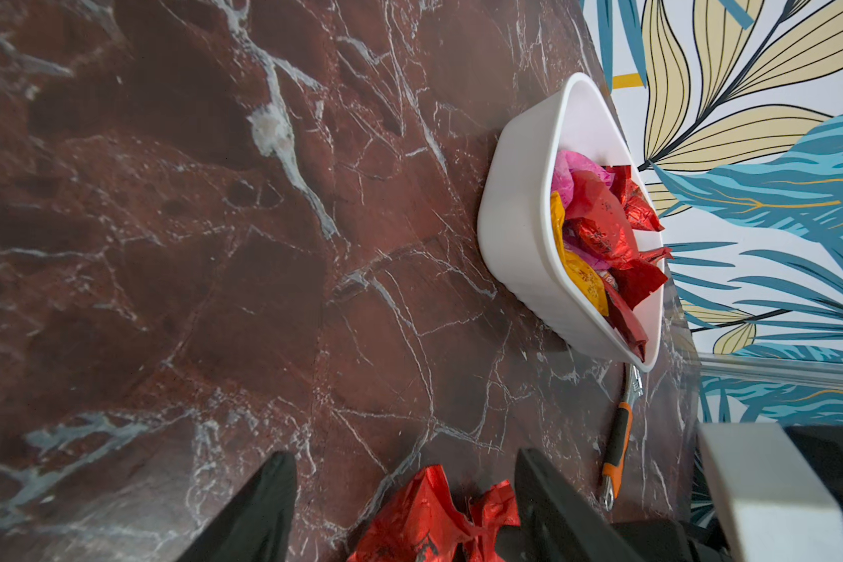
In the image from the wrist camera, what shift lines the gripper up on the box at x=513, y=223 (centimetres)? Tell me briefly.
About 7.2 cm to the right and 1.5 cm up.

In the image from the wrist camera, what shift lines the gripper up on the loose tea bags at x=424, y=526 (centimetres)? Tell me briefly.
About 0.9 cm to the right and 8.5 cm down.

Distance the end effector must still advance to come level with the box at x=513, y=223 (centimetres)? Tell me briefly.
The box at x=513, y=223 is 14.9 cm ahead.

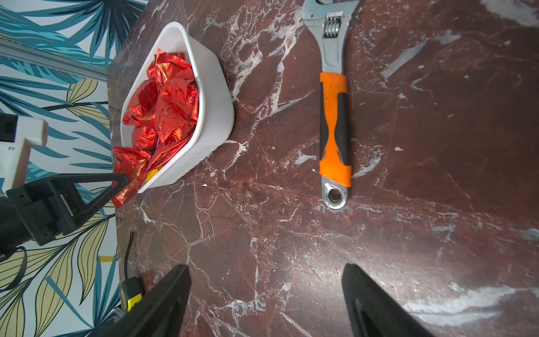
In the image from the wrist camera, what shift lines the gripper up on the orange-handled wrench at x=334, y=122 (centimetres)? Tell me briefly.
About 6.2 cm to the right and 4.4 cm up.

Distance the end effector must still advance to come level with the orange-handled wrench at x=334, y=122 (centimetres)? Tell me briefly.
The orange-handled wrench at x=334, y=122 is 10.9 cm ahead.

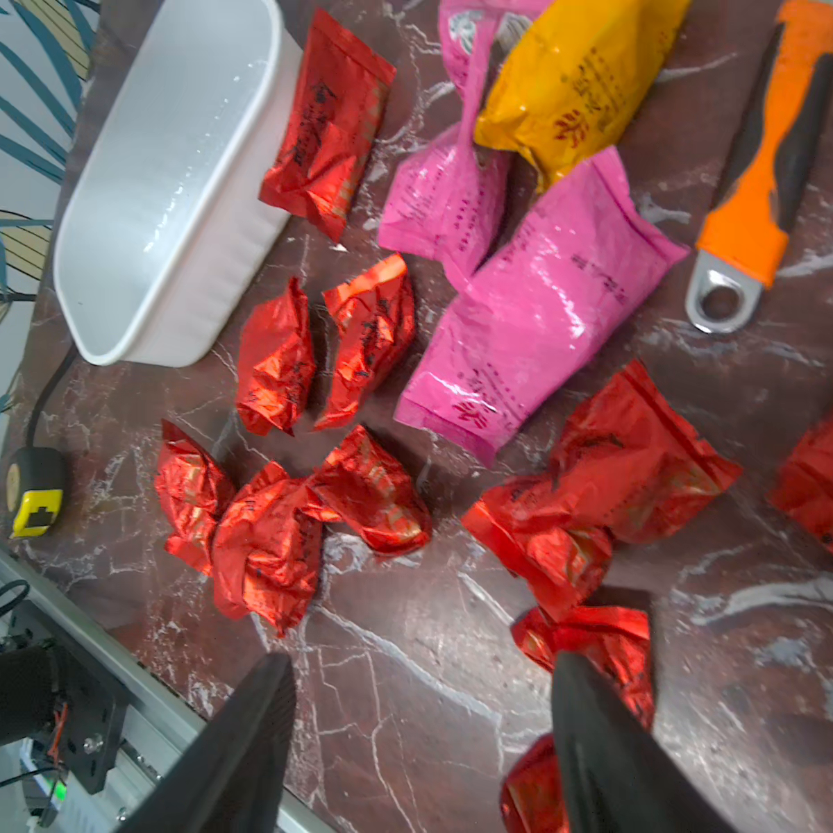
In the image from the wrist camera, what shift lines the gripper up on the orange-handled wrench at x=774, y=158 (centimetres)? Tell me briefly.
About 12.8 cm to the right and 8.8 cm up.

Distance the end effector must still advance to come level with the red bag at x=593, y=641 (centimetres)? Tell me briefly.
The red bag at x=593, y=641 is 5.9 cm ahead.

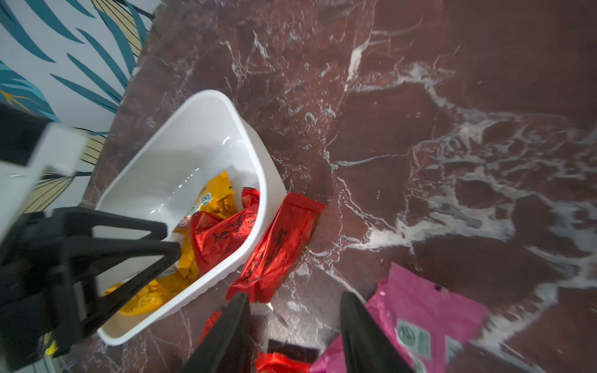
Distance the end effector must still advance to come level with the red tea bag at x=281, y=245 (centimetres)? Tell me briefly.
The red tea bag at x=281, y=245 is 7.5 cm ahead.

